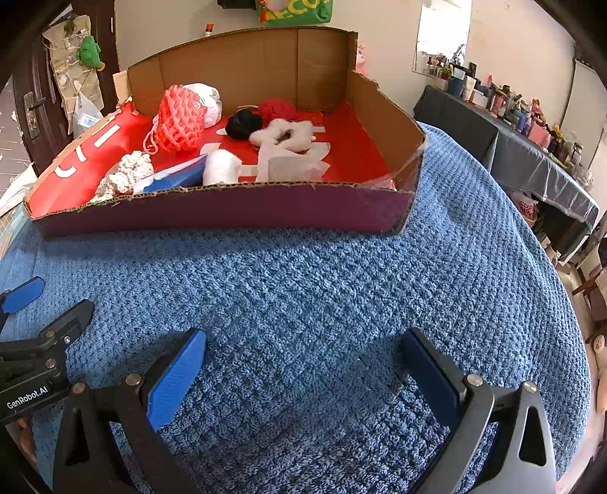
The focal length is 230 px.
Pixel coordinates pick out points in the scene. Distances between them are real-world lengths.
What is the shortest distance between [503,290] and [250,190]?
0.176 meters

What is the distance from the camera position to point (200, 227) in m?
0.139

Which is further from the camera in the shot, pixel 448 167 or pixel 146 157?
pixel 448 167

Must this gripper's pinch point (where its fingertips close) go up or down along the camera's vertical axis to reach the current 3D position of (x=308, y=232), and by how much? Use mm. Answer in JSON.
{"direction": "up", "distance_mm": 56}

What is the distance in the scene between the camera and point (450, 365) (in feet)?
0.230

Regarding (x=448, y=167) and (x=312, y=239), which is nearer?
(x=312, y=239)

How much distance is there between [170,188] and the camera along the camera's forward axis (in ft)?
0.461

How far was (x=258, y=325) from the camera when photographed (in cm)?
10.9

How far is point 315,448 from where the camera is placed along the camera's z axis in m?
0.074

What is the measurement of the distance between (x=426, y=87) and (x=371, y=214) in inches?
51.64

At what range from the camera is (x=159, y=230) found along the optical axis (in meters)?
0.145

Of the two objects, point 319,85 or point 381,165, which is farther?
point 319,85

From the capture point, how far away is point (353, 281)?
0.410ft

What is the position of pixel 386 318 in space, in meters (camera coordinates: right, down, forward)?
(0.042, 0.028, 0.111)

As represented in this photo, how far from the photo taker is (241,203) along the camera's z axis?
11.7 cm

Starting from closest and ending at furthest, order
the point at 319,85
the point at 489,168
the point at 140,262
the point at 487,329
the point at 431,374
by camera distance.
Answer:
the point at 431,374 → the point at 487,329 → the point at 140,262 → the point at 319,85 → the point at 489,168

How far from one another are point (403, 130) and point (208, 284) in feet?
0.467

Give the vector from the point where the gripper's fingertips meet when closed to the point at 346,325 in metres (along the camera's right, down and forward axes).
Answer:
(0.019, -0.007, -0.020)

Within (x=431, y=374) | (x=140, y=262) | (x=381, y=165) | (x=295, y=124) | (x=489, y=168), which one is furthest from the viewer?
(x=489, y=168)

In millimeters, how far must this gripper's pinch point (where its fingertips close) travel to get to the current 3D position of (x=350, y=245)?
56

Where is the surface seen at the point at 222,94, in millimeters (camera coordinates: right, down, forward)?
(-123, -253, 264)

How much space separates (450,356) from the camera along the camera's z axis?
0.316 feet

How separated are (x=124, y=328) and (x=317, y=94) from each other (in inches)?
13.79

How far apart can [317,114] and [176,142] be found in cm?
20.6

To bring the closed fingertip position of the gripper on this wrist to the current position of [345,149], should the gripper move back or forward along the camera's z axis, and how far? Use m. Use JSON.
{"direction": "forward", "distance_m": 0.074}

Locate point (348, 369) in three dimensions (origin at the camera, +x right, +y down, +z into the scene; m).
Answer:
(0.020, 0.047, 0.096)

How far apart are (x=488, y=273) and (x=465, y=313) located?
47 mm
